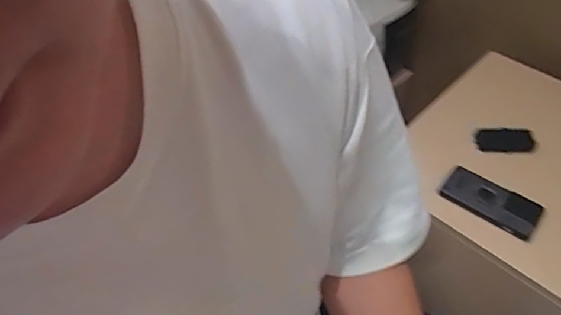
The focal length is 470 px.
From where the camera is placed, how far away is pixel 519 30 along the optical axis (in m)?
1.157

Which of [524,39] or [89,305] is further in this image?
[524,39]

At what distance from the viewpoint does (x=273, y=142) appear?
0.891 feet

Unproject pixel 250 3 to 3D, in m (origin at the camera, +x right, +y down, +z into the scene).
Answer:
(-0.016, -0.082, 0.252)

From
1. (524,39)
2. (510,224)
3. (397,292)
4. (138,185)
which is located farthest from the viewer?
(524,39)

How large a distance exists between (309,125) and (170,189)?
95mm

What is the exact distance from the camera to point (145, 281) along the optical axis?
0.798 ft

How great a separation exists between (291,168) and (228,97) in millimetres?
65

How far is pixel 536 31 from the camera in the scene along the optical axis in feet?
3.714

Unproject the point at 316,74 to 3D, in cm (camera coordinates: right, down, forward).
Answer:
(2.1, -4.8, 27.6)

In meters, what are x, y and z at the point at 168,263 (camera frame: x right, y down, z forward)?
(-0.059, 0.056, 0.248)

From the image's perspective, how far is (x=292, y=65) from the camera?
0.870 ft

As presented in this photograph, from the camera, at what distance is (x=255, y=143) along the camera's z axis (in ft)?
0.867

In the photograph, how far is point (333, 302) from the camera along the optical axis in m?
0.467

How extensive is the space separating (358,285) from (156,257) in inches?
10.52

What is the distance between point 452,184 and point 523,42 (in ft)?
1.681

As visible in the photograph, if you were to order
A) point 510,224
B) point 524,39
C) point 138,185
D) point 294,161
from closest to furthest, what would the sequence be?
point 138,185 < point 294,161 < point 510,224 < point 524,39

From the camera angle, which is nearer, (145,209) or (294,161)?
(145,209)

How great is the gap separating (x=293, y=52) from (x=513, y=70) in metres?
1.009

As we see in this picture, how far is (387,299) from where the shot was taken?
0.456 metres

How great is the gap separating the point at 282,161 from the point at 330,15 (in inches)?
3.53

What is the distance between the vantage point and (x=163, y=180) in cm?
23.2
